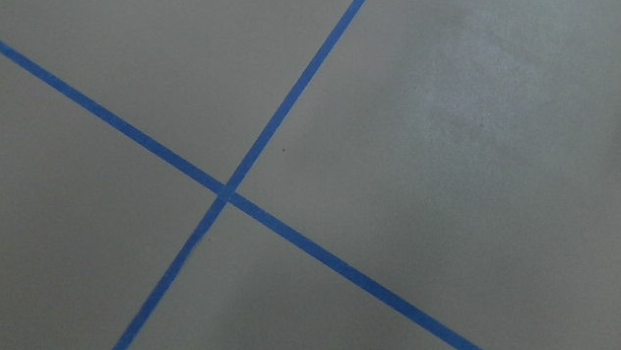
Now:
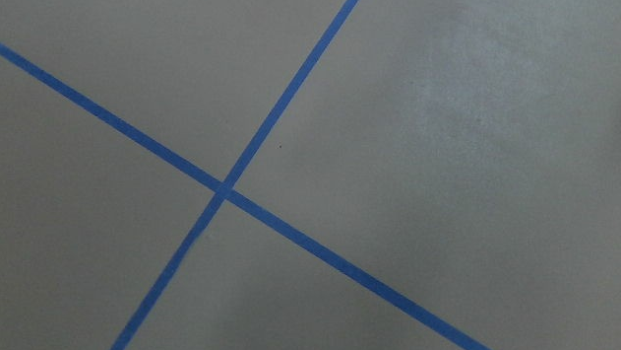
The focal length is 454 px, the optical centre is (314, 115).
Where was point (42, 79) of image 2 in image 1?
[46, 79]
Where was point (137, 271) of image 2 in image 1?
[139, 273]
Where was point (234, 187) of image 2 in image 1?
[237, 190]
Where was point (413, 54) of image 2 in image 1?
[416, 59]
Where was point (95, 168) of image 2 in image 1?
[98, 169]
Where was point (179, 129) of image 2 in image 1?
[182, 131]
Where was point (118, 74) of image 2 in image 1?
[122, 75]
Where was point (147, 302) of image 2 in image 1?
[148, 303]
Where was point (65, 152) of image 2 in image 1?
[68, 153]
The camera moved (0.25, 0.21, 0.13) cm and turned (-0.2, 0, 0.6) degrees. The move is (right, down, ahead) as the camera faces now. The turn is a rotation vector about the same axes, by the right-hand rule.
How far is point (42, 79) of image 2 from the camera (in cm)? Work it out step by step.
In image 1: (46, 79)
Lens distortion: small
With the camera's turn undone = (46, 79) rotated by (0.2, 0, -0.6) degrees = (46, 80)
Disparity in x = 46 - 42 = 4 px, too small to triangulate
Estimated depth: about 43.3 cm
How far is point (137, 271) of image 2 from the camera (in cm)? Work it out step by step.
In image 1: (139, 273)
Lens distortion: small
With the camera's turn undone = (139, 273) rotated by (0.2, 0, -0.6) degrees = (141, 273)
Disparity in x = 141 - 137 = 4 px, too small to triangulate
Estimated depth: about 37.3 cm
